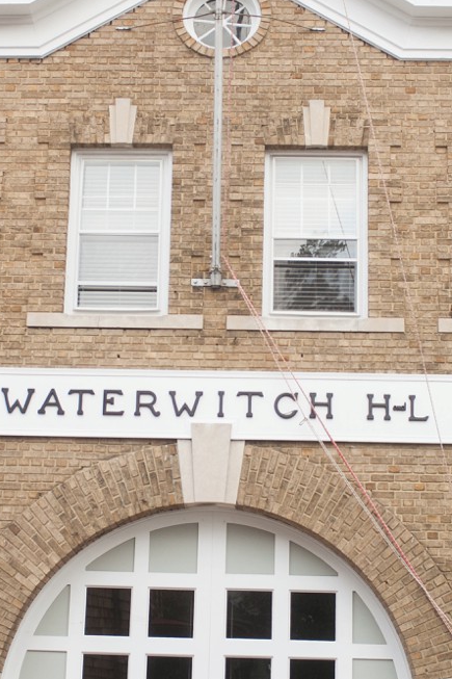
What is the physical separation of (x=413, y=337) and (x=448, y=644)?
8.87 feet

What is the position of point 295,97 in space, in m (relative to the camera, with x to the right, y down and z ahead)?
(0.67, -2.32, 14.03)

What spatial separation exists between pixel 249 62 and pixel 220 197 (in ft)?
4.94

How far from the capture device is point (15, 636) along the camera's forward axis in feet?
42.8

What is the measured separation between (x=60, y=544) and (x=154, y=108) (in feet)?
13.8

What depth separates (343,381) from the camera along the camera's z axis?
43.5 ft

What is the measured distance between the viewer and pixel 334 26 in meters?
14.3

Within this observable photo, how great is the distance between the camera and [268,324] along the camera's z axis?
13.4 m

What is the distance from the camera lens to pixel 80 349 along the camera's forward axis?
13.4m

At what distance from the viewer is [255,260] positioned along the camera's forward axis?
44.9ft

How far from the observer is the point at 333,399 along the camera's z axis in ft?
43.4

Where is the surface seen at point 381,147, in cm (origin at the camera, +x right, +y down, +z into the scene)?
(147, -182, 1387)

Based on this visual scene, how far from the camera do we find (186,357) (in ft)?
43.9

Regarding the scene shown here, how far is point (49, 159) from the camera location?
45.7 feet

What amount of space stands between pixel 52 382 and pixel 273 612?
285 cm

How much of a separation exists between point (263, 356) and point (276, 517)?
1455mm

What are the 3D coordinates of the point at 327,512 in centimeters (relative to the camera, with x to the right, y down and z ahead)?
(89, 150, 1296)

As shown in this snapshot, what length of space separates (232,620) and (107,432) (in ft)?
6.57
